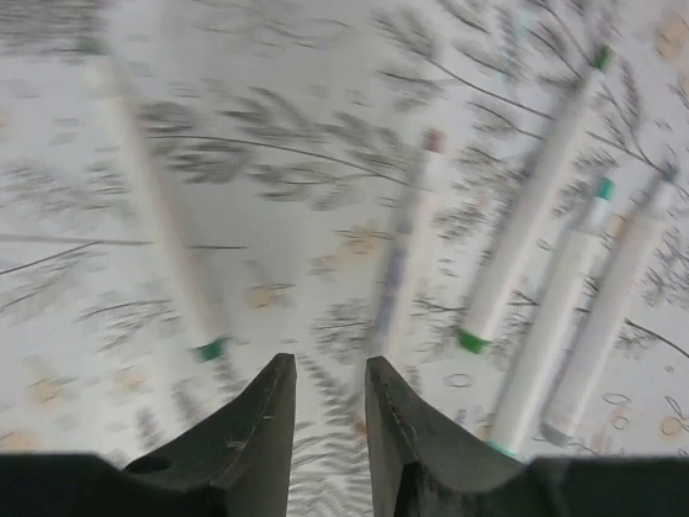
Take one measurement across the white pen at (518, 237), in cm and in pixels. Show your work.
Real size: about 11.7 cm
Endpoints: (466, 350), (607, 46)
Size in the image = sqrt((607 - 466)^2 + (350 - 46)^2) = 335 px
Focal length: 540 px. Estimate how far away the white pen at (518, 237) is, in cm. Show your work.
Depth = focal length * real size / size in the image = 540 * 11.7 / 335 = 18.9 cm
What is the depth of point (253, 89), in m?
0.18
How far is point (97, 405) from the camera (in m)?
0.20
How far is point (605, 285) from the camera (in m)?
0.20
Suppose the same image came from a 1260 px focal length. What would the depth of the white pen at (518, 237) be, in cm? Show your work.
Depth = focal length * real size / size in the image = 1260 * 11.7 / 335 = 44.0 cm
